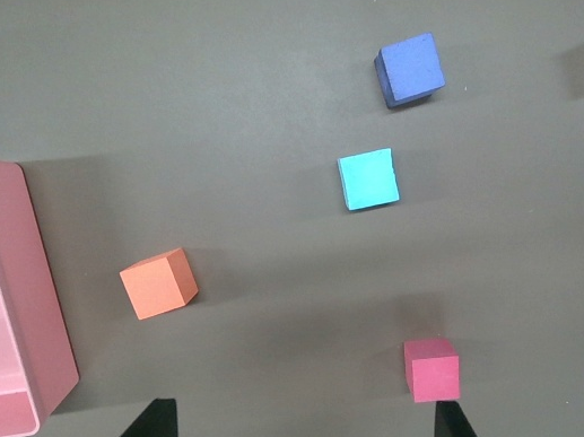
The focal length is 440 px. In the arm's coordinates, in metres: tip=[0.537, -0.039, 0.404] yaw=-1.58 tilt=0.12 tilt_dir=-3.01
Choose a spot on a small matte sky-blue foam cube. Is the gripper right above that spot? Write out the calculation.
Small matte sky-blue foam cube: pixel (368, 173)
Going straight down, the gripper lands at: (322, 227)
Offset right in the image: about 0.055 m
Offset up in the image: about 0.071 m
Image right, in the arm's axes = (cos(yaw), sin(yaw)) = (cos(-1.58), sin(-1.58)) = (-0.009, -1.000)
Image up, in the arm's axes = (-sin(yaw), cos(yaw)) = (1.000, -0.009)
Move = offset right * image right + offset up * image up = 0.055 * (-0.009, -1.000) + 0.071 * (1.000, -0.009) = (0.071, -0.056) m
Target = tip + move = (0.537, -0.039) + (0.071, -0.056) = (0.608, -0.095) m
Distance to move = sqrt(0.071^2 + (-0.056)^2) = 0.090 m
Lined up (within 0.02 m)? 0.090 >= 0.02, so no
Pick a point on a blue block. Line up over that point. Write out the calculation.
Blue block: pixel (408, 70)
Going straight down, the gripper lands at: (322, 227)
Offset right in the image: about 0.099 m
Offset up in the image: about 0.181 m
Image right, in the arm's axes = (cos(yaw), sin(yaw)) = (cos(-1.58), sin(-1.58)) = (-0.009, -1.000)
Image up, in the arm's axes = (-sin(yaw), cos(yaw)) = (1.000, -0.009)
Move = offset right * image right + offset up * image up = 0.099 * (-0.009, -1.000) + 0.181 * (1.000, -0.009) = (0.180, -0.101) m
Target = tip + move = (0.537, -0.039) + (0.180, -0.101) = (0.717, -0.140) m
Distance to move = sqrt(0.180^2 + (-0.101)^2) = 0.206 m
Lined up before the move (within 0.02 m)? 0.206 >= 0.02, so no
